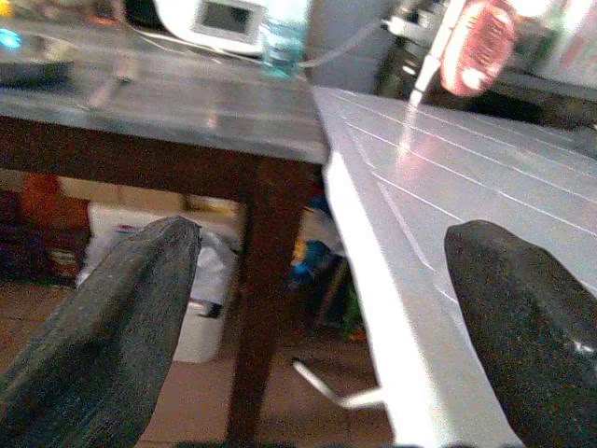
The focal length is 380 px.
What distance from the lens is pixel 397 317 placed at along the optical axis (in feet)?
0.657

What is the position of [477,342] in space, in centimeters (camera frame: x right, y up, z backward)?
(4.1, -2.9, -8.7)

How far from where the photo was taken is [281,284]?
527 millimetres

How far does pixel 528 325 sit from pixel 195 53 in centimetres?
74.3

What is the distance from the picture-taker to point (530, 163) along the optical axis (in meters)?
0.494

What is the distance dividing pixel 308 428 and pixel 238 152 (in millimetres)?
712

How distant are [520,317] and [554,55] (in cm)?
81.5

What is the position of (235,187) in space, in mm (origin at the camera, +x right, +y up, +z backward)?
(-77, 36, -447)

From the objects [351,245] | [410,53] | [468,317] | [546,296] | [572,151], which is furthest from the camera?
[410,53]

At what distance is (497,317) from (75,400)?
0.253 feet

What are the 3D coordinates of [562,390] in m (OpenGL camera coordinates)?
(0.042, -0.028, -0.061)

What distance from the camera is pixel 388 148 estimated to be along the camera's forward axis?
0.437 m

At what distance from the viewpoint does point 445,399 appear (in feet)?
0.505

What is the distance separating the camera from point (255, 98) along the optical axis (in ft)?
1.694

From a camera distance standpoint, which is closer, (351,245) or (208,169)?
(351,245)

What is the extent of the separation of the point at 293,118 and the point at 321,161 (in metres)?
0.095

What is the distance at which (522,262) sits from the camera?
0.074 meters

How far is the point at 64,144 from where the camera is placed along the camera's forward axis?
401 mm

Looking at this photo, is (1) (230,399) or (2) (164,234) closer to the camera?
(2) (164,234)

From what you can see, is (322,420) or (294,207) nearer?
(294,207)

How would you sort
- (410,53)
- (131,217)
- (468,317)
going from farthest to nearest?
(131,217), (410,53), (468,317)

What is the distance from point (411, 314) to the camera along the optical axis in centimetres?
19.8

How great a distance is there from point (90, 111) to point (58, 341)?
1.249ft
